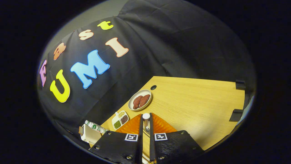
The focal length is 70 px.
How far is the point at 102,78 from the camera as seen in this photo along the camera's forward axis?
63.4 cm

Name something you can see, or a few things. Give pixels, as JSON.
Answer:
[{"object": "orange plate", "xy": [162, 126]}, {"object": "spoon", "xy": [147, 129]}]

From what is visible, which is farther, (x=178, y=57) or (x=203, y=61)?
(x=178, y=57)

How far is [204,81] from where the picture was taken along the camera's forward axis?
0.329 m

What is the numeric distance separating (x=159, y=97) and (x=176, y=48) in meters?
0.598

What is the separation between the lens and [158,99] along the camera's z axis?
0.462 metres

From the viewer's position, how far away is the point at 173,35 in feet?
1.801

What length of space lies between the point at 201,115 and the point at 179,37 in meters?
0.729

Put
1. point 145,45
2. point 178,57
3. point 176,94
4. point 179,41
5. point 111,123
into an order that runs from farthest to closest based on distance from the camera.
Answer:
point 145,45
point 178,57
point 179,41
point 111,123
point 176,94

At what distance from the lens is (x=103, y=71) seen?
0.633 m

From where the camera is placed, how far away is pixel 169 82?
21.62 inches

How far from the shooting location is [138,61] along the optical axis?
836mm

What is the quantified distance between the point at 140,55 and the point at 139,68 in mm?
190

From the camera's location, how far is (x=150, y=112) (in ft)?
1.311

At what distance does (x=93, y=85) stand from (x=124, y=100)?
0.376m

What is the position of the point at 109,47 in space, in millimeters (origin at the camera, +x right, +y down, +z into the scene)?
(-411, -467, 644)

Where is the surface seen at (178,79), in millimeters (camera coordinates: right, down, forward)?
(226, -49, 517)

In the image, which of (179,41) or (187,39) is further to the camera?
(179,41)
